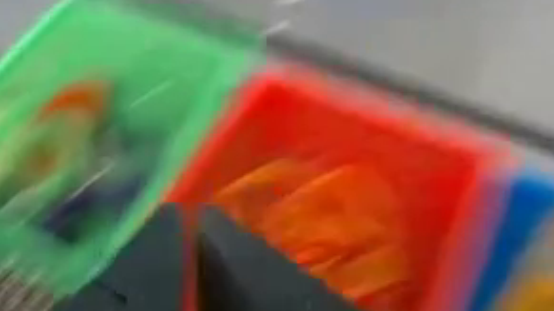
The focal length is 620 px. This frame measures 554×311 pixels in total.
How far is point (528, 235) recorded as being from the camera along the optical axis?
29.0 cm

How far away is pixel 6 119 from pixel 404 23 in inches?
67.62

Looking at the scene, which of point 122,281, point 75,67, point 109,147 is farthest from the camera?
point 75,67

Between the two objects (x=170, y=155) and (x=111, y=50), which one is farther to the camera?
(x=111, y=50)

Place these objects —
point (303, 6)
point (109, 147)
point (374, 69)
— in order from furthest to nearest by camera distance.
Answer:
point (303, 6), point (374, 69), point (109, 147)

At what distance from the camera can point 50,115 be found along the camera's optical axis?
312mm

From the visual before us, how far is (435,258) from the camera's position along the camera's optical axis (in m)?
0.30

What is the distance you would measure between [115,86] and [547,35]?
1796mm

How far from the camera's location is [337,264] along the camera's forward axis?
0.30 metres

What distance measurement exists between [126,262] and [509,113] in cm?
173.6

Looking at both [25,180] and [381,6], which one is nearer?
[25,180]

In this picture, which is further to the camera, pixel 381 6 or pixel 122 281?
pixel 381 6

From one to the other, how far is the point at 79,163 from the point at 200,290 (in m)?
0.22

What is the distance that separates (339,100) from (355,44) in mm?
1577

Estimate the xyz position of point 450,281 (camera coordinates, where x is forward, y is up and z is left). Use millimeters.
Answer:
(247, -46, -61)

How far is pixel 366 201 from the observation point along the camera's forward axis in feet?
1.03

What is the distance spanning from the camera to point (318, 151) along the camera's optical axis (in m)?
0.32

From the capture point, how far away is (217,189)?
0.30m

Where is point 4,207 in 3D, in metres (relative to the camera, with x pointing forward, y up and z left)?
(0.296, -0.027, 0.138)

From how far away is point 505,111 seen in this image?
1711 mm

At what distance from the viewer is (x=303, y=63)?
177.2cm

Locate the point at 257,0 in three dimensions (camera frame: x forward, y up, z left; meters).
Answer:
(1.937, 0.482, 0.065)

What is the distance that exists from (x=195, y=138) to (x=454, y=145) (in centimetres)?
11.1
